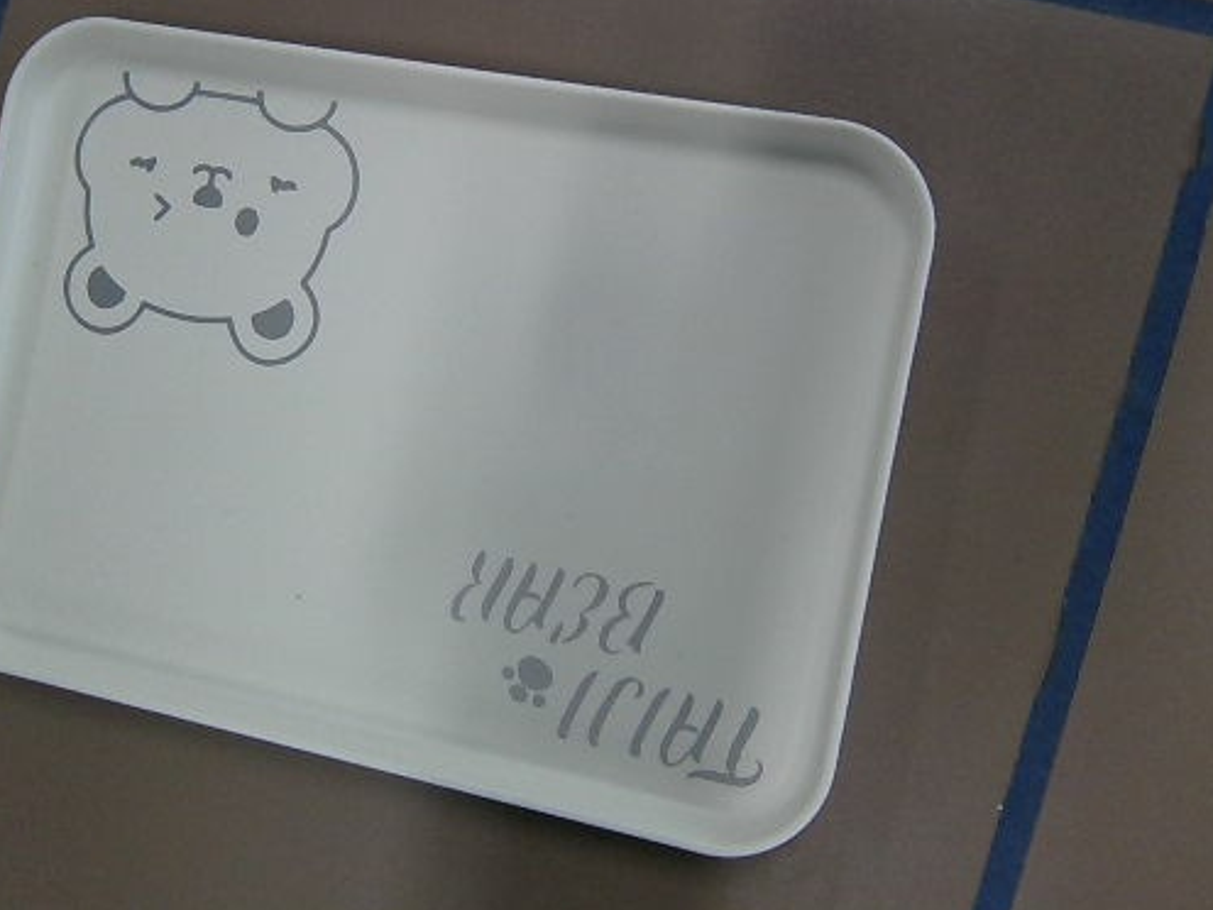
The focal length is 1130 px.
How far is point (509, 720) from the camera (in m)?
0.358
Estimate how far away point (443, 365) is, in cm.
36.6
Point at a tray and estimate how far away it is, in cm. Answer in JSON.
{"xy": [421, 421], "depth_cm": 36.7}
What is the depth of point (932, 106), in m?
0.344
